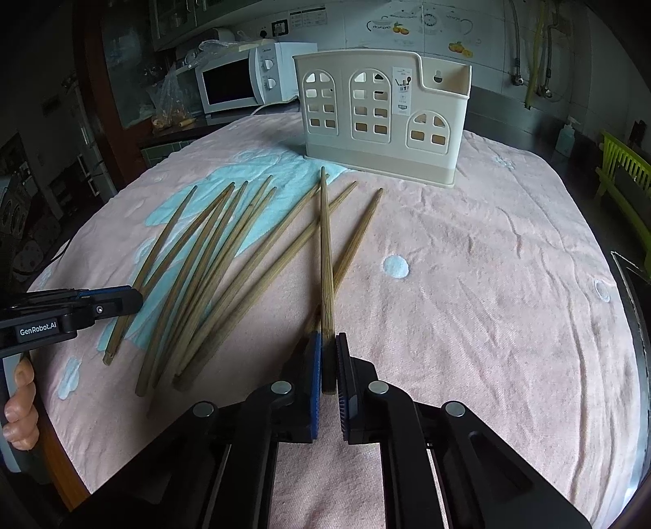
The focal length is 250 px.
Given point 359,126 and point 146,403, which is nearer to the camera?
point 146,403

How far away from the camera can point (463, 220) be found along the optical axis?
7.84 inches

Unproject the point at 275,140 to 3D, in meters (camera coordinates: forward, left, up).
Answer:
(0.376, 0.084, 0.231)

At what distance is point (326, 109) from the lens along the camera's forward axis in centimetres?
23.9

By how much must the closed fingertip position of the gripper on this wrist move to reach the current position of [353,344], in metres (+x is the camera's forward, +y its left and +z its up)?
(0.006, -0.015, -0.001)

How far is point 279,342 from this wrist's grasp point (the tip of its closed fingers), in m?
0.029

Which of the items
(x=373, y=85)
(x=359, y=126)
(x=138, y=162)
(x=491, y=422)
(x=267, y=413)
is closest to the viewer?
(x=267, y=413)

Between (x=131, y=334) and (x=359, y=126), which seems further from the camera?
(x=359, y=126)

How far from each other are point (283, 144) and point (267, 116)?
0.285 meters

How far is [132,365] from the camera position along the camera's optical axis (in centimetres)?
13.0

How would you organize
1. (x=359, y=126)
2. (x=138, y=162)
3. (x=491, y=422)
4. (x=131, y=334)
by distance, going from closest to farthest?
(x=491, y=422), (x=131, y=334), (x=359, y=126), (x=138, y=162)

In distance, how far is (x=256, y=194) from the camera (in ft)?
0.811

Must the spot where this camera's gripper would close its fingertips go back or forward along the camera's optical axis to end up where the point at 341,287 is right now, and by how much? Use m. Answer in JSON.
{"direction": "forward", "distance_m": 0.033}

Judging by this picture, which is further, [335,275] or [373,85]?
[373,85]

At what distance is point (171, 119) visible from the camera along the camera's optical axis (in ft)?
2.795

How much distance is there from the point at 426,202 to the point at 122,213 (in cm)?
40.5

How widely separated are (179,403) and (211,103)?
1130 millimetres

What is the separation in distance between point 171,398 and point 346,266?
0.143 m

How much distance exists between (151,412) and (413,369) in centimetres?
15.7

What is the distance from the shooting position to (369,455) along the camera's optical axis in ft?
0.311

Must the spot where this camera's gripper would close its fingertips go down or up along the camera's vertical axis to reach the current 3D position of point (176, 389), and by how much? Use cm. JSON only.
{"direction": "down", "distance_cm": 3.1}

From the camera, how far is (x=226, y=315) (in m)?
0.155

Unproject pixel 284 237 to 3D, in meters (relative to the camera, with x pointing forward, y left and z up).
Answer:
(0.201, 0.033, 0.032)

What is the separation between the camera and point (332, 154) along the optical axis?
0.279 metres

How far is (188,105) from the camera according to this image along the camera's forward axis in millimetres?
890

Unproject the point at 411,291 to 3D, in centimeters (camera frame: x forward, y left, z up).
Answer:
(15.5, -5.6, -0.9)

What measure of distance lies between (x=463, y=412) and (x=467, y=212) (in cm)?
20.6
